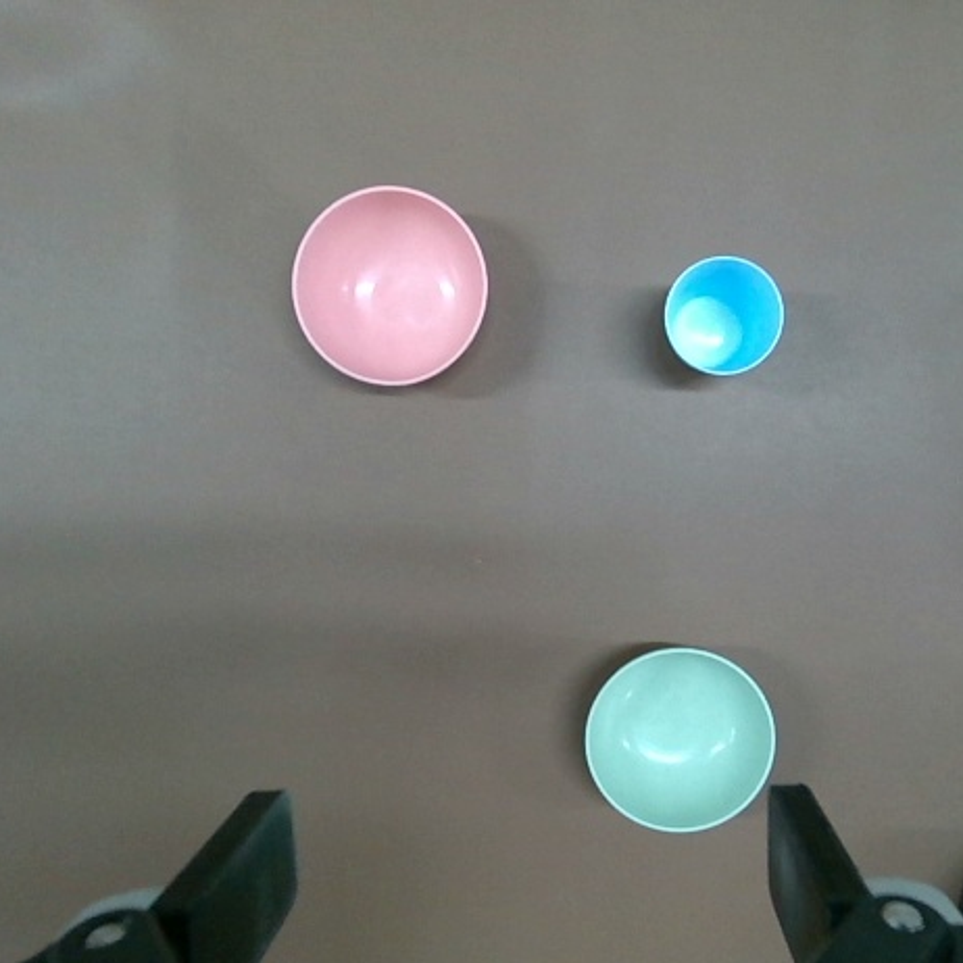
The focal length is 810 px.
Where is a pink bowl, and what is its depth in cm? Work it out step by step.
Location: (388, 261)
Endpoints: (389, 186), (389, 384)
Size in the image = 384 - 186 = 198 px
True size: about 13.5 cm
Depth = focal length * true size / size in the image = 810 * 13.5 / 198 = 55.2 cm
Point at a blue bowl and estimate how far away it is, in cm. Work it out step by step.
Location: (722, 307)
Endpoints: (665, 315), (782, 315)
Size in the image = 782 - 665 = 117 px
True size: about 8.5 cm
Depth = focal length * true size / size in the image = 810 * 8.5 / 117 = 58.8 cm
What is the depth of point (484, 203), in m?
0.596
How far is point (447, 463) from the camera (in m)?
0.611
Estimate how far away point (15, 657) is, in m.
0.629
